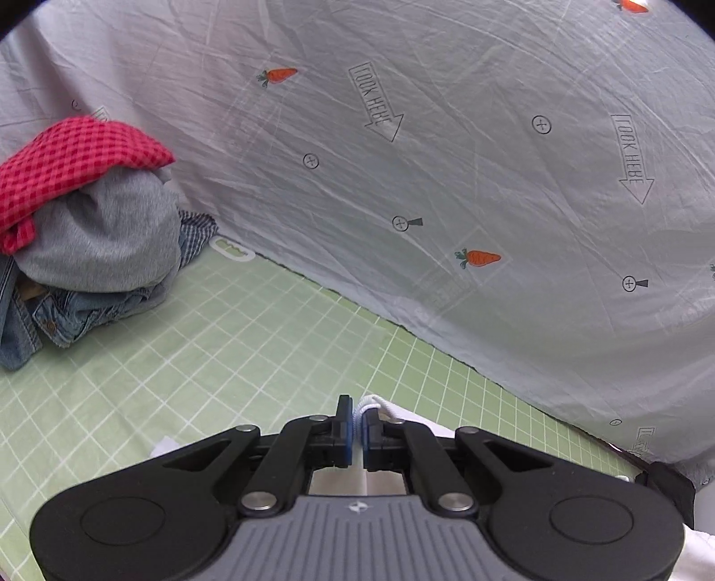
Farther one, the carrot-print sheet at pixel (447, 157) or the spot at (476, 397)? spot at (476, 397)
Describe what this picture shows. A black gripper pinches white fabric over a green grid-patterned surface, with a pile of folded cloth and denim on the left and a pale sheet printed with carrots and arrows behind.
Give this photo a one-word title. Fabrics
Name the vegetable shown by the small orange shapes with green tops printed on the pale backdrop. The small orange shapes are carrots.
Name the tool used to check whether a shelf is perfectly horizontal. A spirit level
